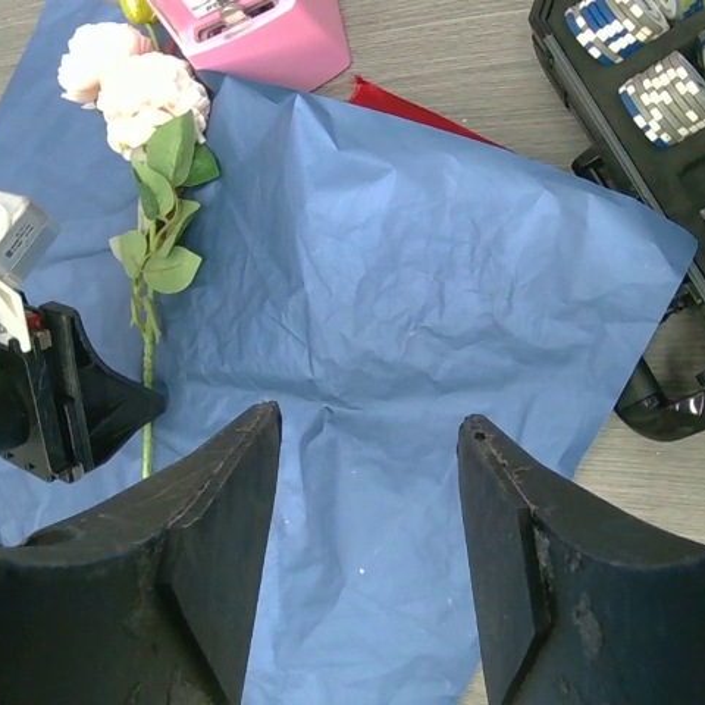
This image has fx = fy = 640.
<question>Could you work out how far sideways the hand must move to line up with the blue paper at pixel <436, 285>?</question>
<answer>right 3.4 centimetres</answer>
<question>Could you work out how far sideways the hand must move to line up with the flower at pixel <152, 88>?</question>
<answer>left 14.4 centimetres</answer>
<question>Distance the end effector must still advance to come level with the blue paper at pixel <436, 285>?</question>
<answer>around 16.5 centimetres</answer>
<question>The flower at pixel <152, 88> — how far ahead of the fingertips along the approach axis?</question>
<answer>around 30.9 centimetres</answer>
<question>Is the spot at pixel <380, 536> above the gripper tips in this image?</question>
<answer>no</answer>
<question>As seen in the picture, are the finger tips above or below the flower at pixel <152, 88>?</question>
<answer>below</answer>
